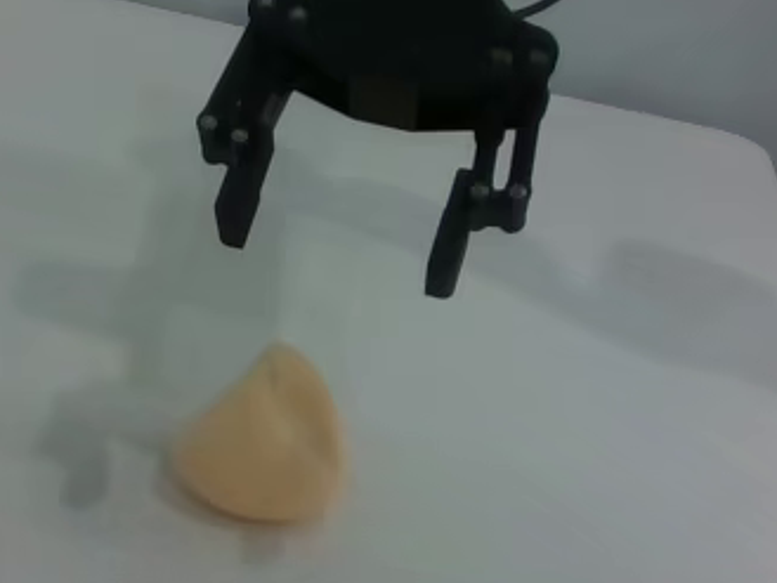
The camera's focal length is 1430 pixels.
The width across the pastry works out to 5.5 centimetres.
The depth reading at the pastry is 46.3 centimetres.
